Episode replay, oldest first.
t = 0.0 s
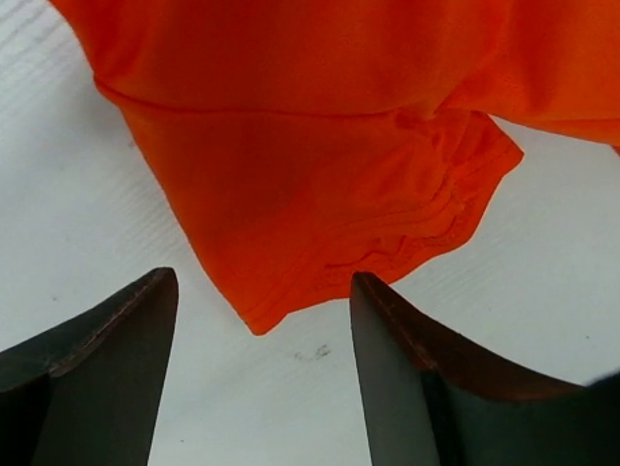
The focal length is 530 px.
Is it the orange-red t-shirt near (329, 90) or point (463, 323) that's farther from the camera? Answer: Point (463, 323).
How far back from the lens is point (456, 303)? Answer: About 25.3 centimeters.
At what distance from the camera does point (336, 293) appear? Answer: About 23.0 centimeters.
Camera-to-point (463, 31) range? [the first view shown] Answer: About 15.1 centimeters.
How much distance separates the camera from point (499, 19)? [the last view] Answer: About 15.1 centimeters.
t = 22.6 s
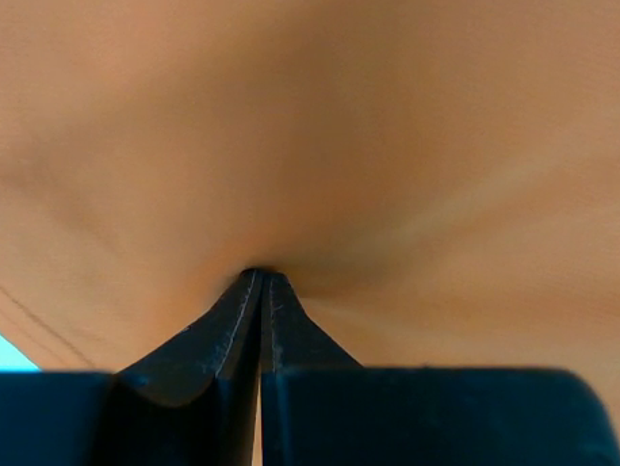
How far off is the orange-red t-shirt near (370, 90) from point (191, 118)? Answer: About 4.5 centimeters.
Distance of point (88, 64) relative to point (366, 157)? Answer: About 7.3 centimeters.
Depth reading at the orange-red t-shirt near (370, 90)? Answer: About 12.6 centimeters.
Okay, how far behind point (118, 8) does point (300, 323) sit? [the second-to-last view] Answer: About 10.1 centimeters.
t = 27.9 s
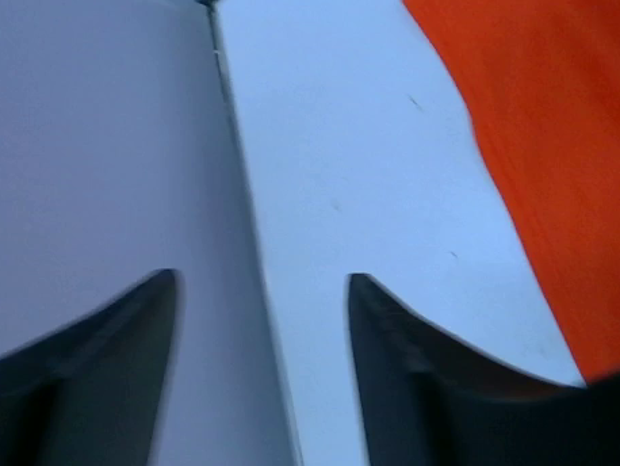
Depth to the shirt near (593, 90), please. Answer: About 32.9 centimeters.
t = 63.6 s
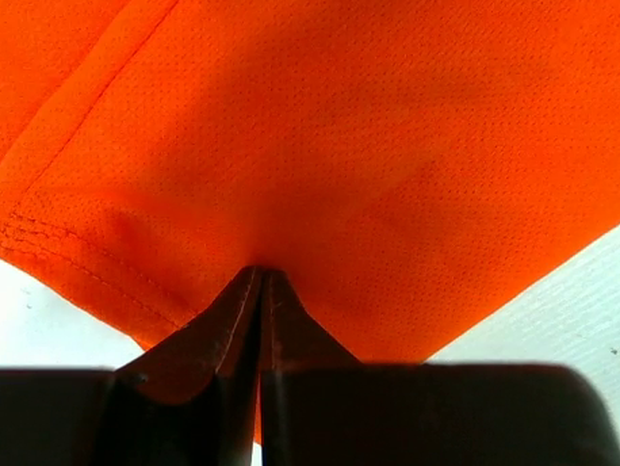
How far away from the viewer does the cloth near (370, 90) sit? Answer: About 12.0 centimeters.
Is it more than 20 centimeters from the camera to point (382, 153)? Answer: No.
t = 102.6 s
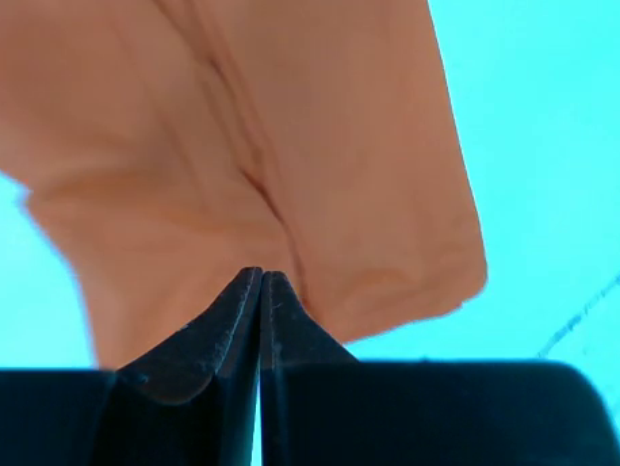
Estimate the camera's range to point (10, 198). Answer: About 25.0 centimeters.
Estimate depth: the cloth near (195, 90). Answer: About 24.5 centimeters.
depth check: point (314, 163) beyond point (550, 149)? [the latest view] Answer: No.
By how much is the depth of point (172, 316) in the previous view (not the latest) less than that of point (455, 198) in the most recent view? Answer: 15.2 centimeters.
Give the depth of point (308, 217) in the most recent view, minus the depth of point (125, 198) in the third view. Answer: -20.7 centimeters.
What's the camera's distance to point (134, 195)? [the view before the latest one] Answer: About 13.0 centimeters.
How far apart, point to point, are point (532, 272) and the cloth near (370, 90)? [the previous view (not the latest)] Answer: About 6.4 centimeters.
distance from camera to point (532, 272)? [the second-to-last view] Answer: About 13.9 centimeters.
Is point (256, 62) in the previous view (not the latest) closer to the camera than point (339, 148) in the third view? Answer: Yes.
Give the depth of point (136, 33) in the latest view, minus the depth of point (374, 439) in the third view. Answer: 12.8 centimeters.
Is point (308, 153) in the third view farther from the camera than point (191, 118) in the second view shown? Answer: Yes.
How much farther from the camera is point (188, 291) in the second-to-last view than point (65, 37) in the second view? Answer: 2.3 centimeters.
